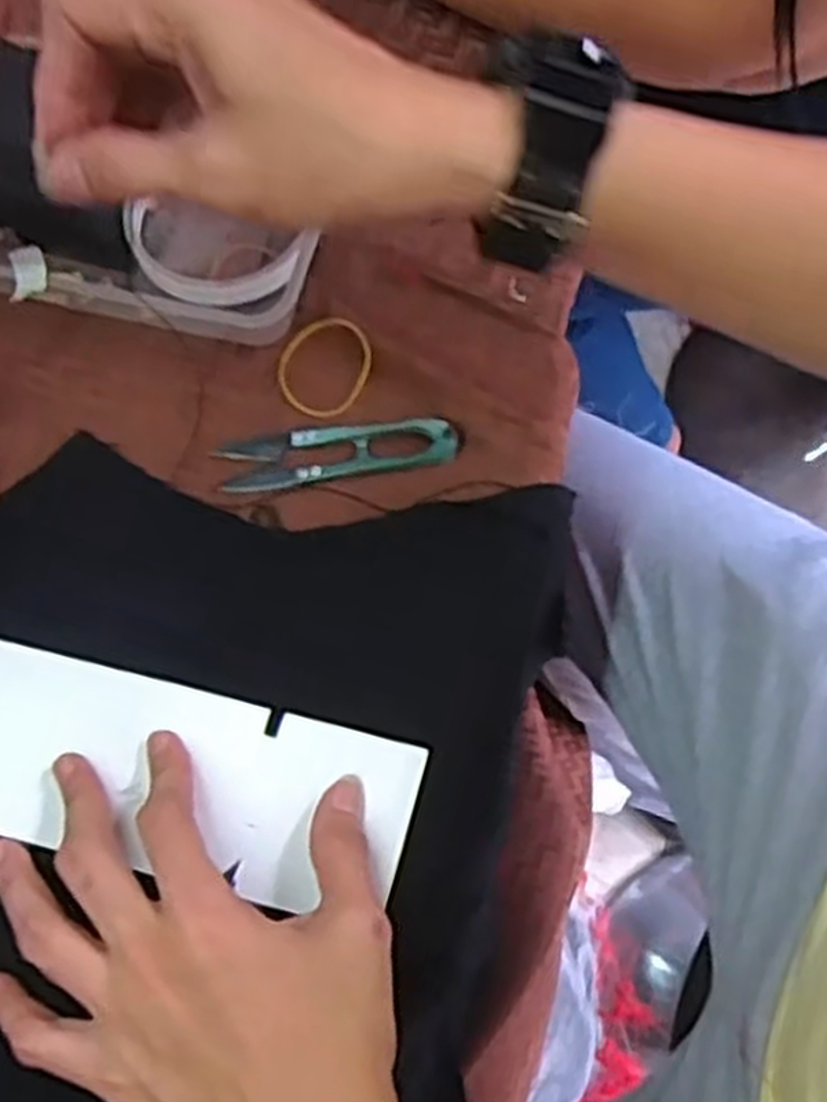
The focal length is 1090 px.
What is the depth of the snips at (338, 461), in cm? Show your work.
Edges: (222, 483), (463, 442)
True size: about 10.4 cm
Size in pixels = sqrt((463 - 222)^2 + (483 - 442)^2) = 244 px
Distance = focal length * true size / size in pixels = 1090 * 10.4 / 244 = 46.5 cm
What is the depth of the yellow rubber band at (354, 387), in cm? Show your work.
Edges: (325, 317), (325, 421)
True size: about 4.5 cm
Size in pixels = 421 - 317 = 104 px
Distance = focal length * true size / size in pixels = 1090 * 4.5 / 104 = 47.2 cm
